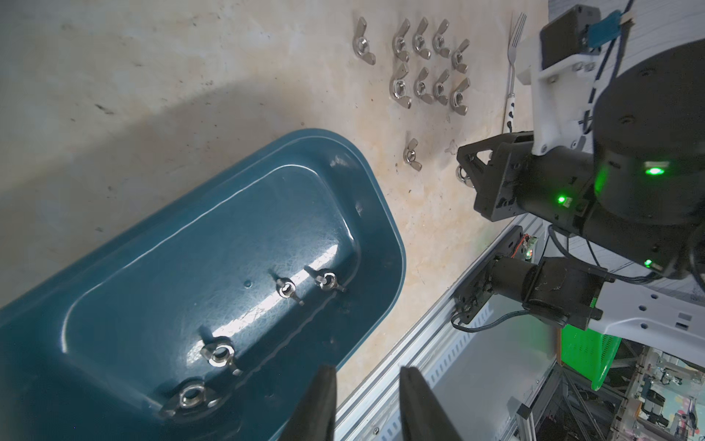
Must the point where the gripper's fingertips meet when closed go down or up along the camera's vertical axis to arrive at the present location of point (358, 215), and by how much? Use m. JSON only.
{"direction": "up", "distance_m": 0.064}

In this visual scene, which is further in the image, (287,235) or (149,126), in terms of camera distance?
(287,235)

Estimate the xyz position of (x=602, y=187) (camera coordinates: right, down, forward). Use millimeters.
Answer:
(132, -22, 134)

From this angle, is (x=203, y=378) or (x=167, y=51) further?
(x=203, y=378)

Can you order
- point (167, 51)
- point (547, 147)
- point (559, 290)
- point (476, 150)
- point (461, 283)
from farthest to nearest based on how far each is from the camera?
point (461, 283)
point (559, 290)
point (476, 150)
point (547, 147)
point (167, 51)

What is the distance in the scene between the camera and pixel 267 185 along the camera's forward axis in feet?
0.679

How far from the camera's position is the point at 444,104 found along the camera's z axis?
1.006 ft

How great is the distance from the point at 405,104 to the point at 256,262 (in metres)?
0.219

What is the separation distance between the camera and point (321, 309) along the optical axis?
9.94 inches

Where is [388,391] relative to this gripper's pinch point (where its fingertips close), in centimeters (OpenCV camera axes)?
(4.1, 16.0, 25.1)

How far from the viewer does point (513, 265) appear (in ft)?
1.295

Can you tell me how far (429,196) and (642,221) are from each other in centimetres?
20.2

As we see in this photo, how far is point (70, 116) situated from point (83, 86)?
0.018 m

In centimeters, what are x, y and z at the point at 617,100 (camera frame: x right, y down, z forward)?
(11.3, -5.4, 10.8)

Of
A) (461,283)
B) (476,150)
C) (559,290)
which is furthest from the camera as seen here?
(461,283)

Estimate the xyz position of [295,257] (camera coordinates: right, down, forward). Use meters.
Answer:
(-0.060, 0.024, 0.233)

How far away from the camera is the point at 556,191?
18.8 centimetres

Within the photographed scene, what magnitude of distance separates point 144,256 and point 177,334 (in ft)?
0.206

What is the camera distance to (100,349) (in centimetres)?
16.8

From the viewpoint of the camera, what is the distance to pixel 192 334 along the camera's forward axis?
0.197 m

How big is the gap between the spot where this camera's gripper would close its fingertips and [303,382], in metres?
0.140

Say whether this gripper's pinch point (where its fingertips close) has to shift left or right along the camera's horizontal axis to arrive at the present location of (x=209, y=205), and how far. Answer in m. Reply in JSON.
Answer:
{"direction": "left", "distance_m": 0.114}

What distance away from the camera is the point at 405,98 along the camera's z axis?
0.883 feet

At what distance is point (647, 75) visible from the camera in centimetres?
10.5

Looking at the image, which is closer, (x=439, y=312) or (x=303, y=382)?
(x=303, y=382)

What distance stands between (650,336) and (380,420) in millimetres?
330

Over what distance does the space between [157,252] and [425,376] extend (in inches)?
15.05
